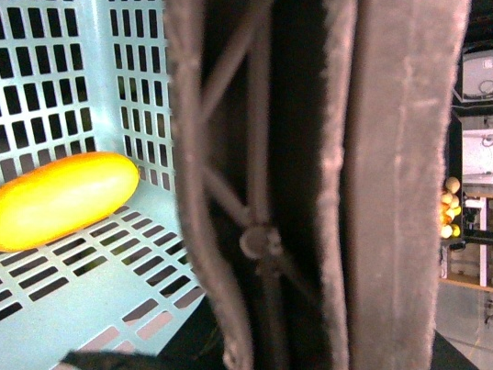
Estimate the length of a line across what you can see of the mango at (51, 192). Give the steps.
Physical size ≈ 5.6 cm
Edges: (40, 166), (69, 233)
Apparent size = sqrt((69 - 40)^2 + (233 - 166)^2) = 73 px
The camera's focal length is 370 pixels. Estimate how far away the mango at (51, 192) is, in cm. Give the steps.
Depth = focal length * physical size / apparent size = 370 * 5.6 / 73 = 28.4 cm
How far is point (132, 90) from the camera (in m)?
0.32
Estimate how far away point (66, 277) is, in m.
0.26
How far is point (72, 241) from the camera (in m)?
0.29
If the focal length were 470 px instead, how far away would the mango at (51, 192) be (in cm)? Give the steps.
Depth = focal length * physical size / apparent size = 470 * 5.6 / 73 = 36.1 cm
